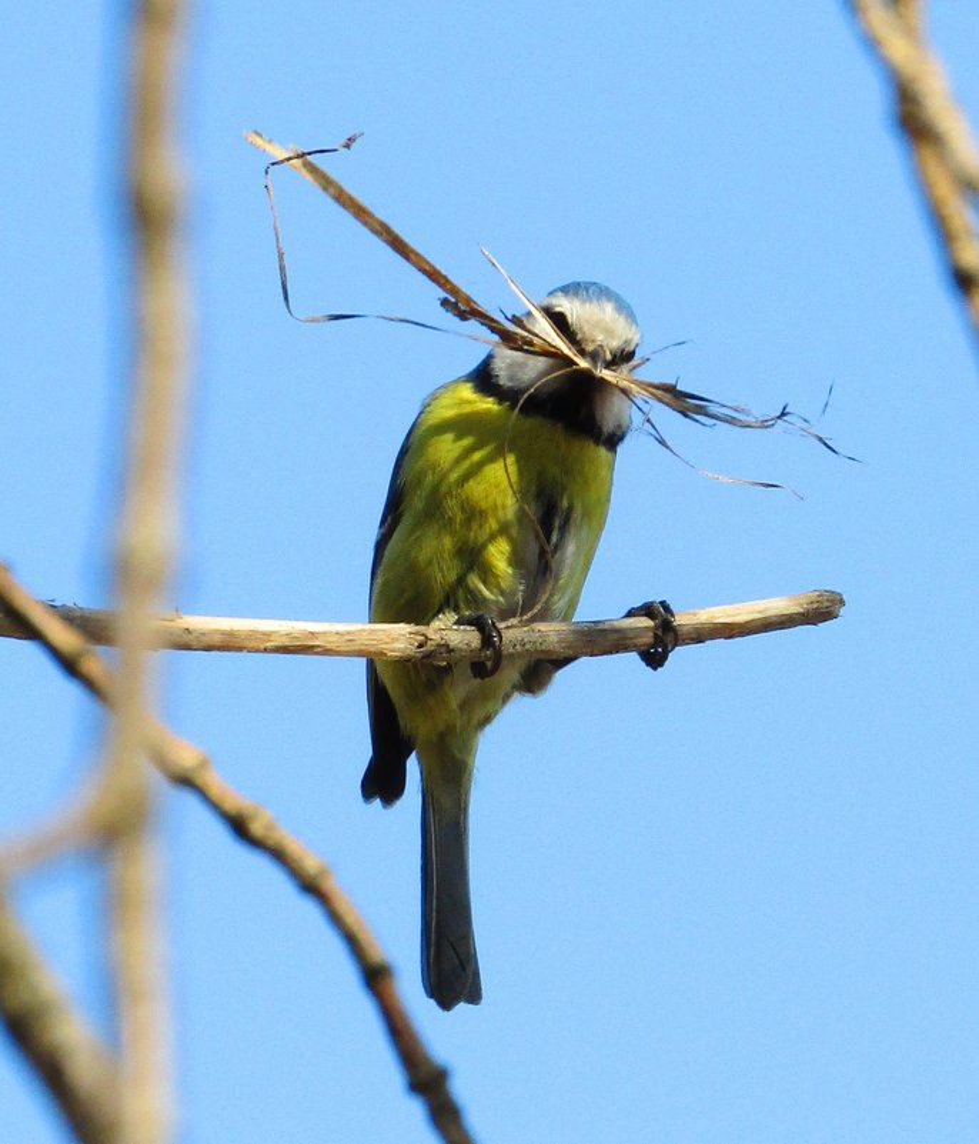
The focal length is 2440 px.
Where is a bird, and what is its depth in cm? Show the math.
Pixel: (487, 573)
Edges: (430, 996), (561, 287)
Apparent span = sqrt((561 - 430)^2 + (996 - 287)^2) = 721 px
Real span ≈ 11.0 cm
Distance from the camera = focal length * real span / apparent span = 2440 * 11.0 / 721 = 37.2 cm
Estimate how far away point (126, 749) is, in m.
0.165
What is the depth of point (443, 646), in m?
0.332
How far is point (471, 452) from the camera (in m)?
0.369
